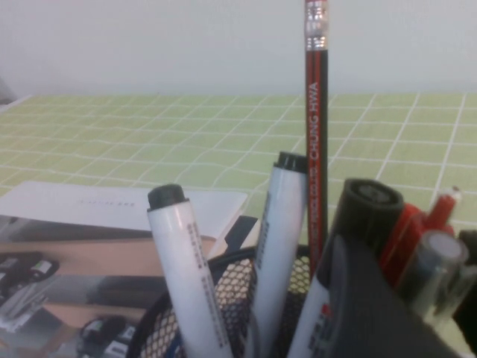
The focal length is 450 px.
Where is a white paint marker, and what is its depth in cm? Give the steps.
Pixel: (173, 224)
Opposite edges: (166, 280), (208, 268)
Apparent span = √((208 − 166)² + (280 − 268)²) = 44 px
True span ≈ 1.6 cm
Depth = focal length × true span / apparent span = 450 × 1.6 / 44 = 16.4 cm
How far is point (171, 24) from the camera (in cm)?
64.4
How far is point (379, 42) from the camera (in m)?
0.539
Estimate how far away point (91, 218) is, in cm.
30.9
